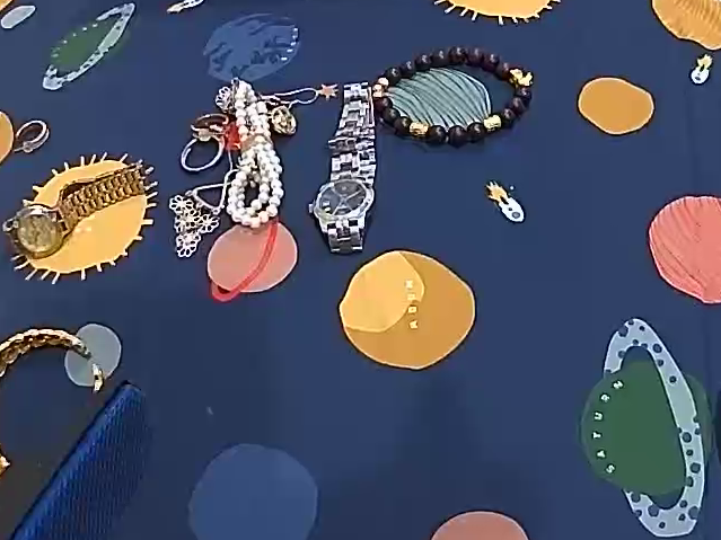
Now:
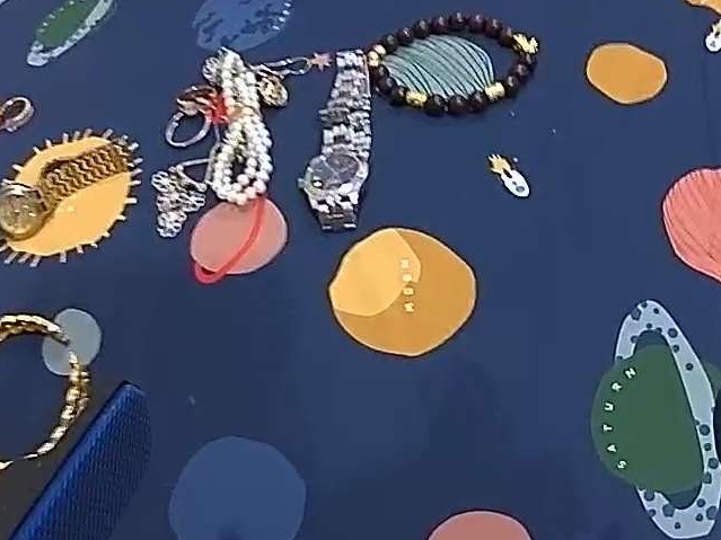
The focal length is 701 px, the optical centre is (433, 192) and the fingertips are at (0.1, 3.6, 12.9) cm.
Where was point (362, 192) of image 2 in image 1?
[369, 217]
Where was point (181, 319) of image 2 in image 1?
[198, 335]
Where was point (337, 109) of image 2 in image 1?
[345, 139]
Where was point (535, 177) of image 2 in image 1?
[530, 204]
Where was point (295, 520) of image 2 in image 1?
[307, 520]
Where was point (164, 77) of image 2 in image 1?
[177, 104]
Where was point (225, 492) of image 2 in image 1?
[241, 495]
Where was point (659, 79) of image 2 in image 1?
[647, 111]
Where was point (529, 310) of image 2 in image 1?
[525, 328]
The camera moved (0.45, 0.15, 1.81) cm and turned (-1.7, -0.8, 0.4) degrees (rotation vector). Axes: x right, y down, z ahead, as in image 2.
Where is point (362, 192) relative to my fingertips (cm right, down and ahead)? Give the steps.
Same point in image 1: (369, 217)
Lens distortion: small
Without the rotation = (369, 217) rotated by (1.7, 0.8, -0.4) degrees = (379, 197)
Parallax in x = 379 − 362 = 17 px
Pixels from centre = 379 − 433 = -54 px
Depth = (focal length × move right − pixels from centre × move ahead) ÷ parallax = (701 × 0.45 − (-54) × 1.81) ÷ 17 = (315.45 − (-97.74)) ÷ 17 = 413.19 ÷ 17 = 24.3 cm
Right of the camera = (x − centre x) × depth ÷ focal length = (362 − 433) × 24.3 ÷ 701 = -2.5 cm
Down from the camera = (y − centre y) × depth ÷ focal length = (192 − 192) × 24.3 ÷ 701 = 0.0 cm
Offset = (right, down, depth) − fingertips = (-2.5, 0.0, 24.3) − (0.1, 3.6, 12.9) = (-2.6, -3.6, 11.4) cm
Would closing now pinch that exact spot? no
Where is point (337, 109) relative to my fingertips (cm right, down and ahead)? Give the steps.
Same point in image 1: (345, 139)
Lens distortion: small
Without the rotation = (345, 139) rotated by (1.7, 0.8, -0.4) degrees = (354, 119)
Parallax in x = 354 − 337 = 17 px
Pixels from centre = 354 − 433 = -79 px
Depth = (focal length × move right − pixels from centre × move ahead) ÷ parallax = (701 × 0.45 − (-79) × 1.81) ÷ 17 = (315.45 − (-142.99)) ÷ 17 = 458.44 ÷ 17 = 27.0 cm
Right of the camera = (x − centre x) × depth ÷ focal length = (337 − 433) × 27.0 ÷ 701 = -3.7 cm
Down from the camera = (y − centre y) × depth ÷ focal length = (109 − 192) × 27.0 ÷ 701 = -3.2 cm
Offset = (right, down, depth) − fingertips = (-3.7, -3.2, 27.0) − (0.1, 3.6, 12.9) = (-3.8, -6.8, 14.1) cm
Would closing now pinch that exact spot? no
